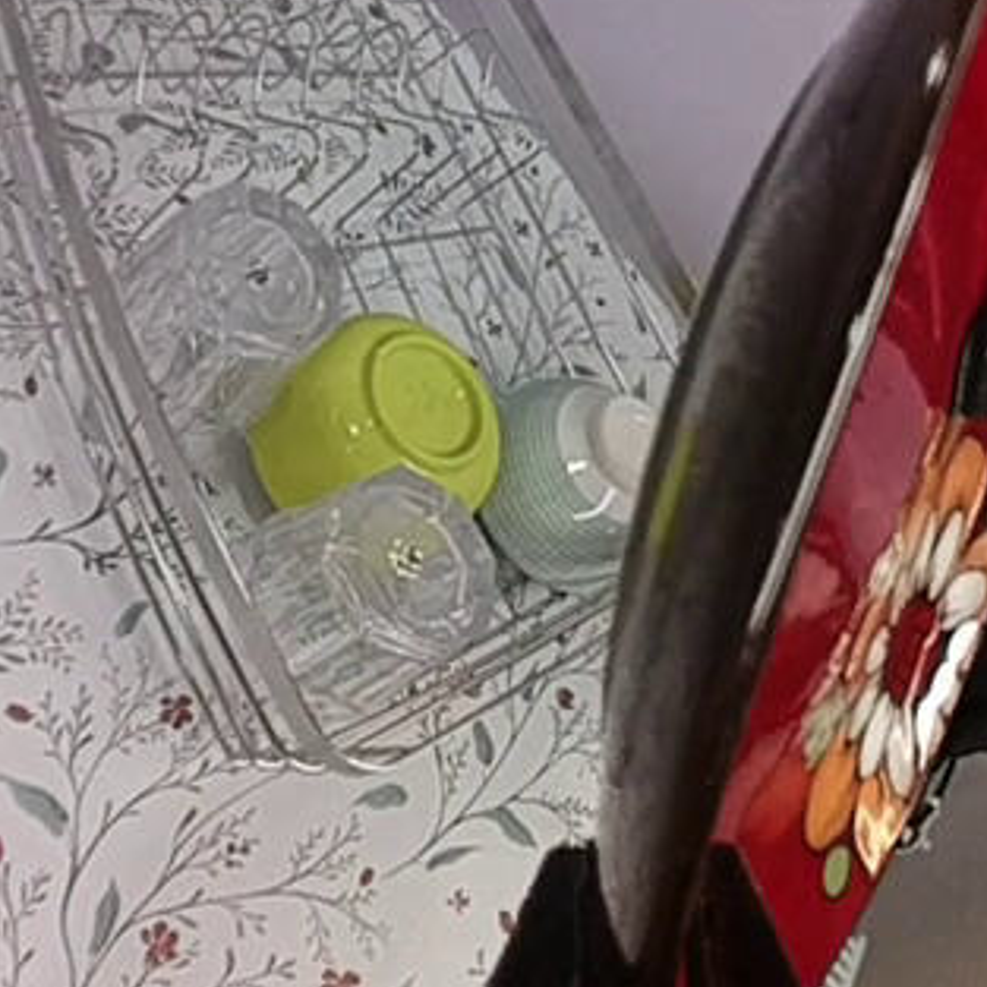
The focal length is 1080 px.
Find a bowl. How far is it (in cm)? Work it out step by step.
Location: (575, 436)
Edges: (538, 582), (586, 380)
Size in pixels = sqrt((586 - 538)**2 + (582 - 380)**2) = 208 px
Actual size ~ 9.7 cm
Distance from the camera = focal length * actual size / size in pixels = 1080 * 9.7 / 208 = 50.4 cm
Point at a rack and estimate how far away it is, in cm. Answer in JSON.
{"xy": [190, 11], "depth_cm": 53.3}
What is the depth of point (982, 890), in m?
0.67
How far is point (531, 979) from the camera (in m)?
0.07
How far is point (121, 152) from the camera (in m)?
0.46
